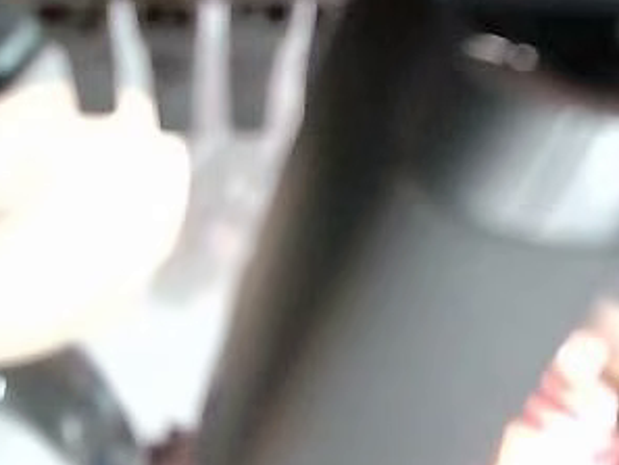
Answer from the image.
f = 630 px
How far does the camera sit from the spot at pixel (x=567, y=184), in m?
That's 0.06 meters.

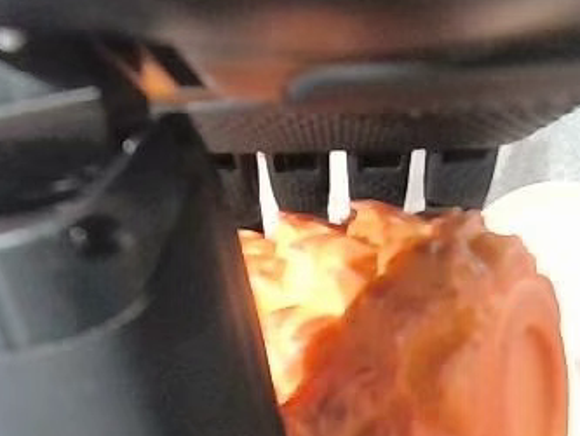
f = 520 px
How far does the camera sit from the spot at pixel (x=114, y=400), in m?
That's 0.06 meters.

